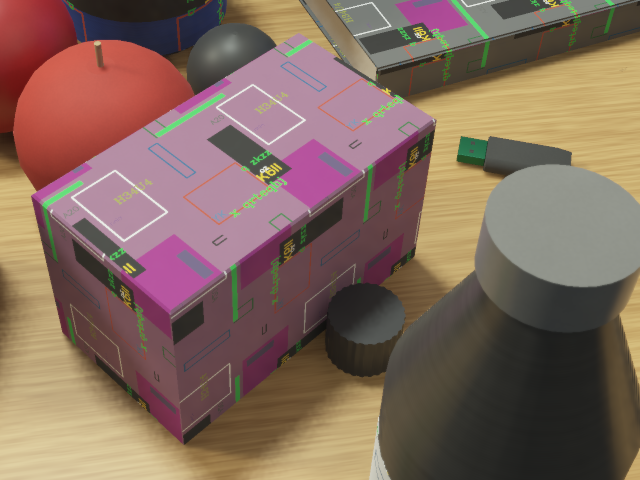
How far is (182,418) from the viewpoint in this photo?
355mm

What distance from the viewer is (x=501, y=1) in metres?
0.51

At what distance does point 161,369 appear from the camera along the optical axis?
0.34 metres

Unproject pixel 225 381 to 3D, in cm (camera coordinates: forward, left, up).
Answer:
(36.4, 3.2, -4.8)

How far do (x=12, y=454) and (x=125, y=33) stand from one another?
20.7 centimetres

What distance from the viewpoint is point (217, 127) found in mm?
366

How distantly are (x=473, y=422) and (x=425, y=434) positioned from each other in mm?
13

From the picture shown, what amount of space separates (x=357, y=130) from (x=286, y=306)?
2.55 inches

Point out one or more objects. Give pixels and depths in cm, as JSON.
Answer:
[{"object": "box", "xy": [234, 228], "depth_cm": 33.6}, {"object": "cap", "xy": [363, 328], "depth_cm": 38.0}]

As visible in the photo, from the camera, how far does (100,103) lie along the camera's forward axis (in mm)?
387

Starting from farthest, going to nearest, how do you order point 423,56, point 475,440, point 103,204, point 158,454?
1. point 423,56
2. point 158,454
3. point 103,204
4. point 475,440

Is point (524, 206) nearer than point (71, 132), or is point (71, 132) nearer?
point (524, 206)

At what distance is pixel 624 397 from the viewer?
0.709ft

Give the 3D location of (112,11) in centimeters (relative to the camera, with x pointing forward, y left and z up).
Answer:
(47.8, 9.2, 10.2)

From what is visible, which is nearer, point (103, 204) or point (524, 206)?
point (524, 206)

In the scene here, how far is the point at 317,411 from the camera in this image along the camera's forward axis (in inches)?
14.94

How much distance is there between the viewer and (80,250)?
1.106ft

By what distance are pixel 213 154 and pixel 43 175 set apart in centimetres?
7.8
